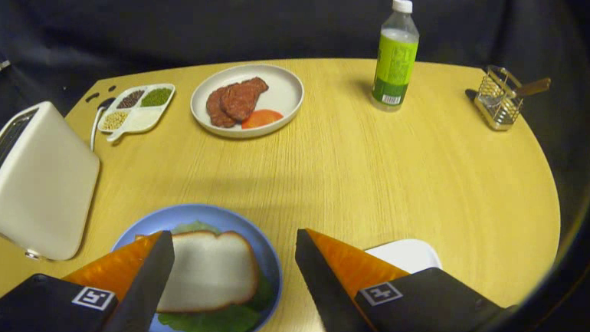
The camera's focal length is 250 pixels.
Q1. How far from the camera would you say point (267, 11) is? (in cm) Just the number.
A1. 46.1

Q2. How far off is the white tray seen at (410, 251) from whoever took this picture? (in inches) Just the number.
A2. 10.1

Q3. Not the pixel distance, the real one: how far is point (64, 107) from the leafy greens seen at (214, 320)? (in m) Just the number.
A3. 0.953

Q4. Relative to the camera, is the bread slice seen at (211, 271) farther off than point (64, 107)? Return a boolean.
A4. false

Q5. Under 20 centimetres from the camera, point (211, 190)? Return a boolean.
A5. false

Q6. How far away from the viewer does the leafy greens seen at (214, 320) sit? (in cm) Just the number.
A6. 19.6

